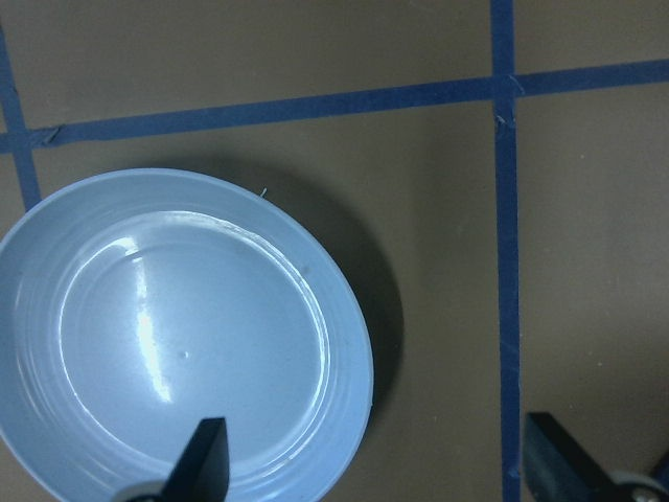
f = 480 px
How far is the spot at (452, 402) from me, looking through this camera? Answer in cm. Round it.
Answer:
26cm
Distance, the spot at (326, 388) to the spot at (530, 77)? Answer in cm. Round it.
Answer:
18cm
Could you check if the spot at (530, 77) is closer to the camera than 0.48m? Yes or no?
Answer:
yes
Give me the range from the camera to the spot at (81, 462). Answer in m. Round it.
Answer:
0.27m
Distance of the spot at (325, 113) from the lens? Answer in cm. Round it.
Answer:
23cm
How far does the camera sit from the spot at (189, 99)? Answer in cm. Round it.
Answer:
23cm
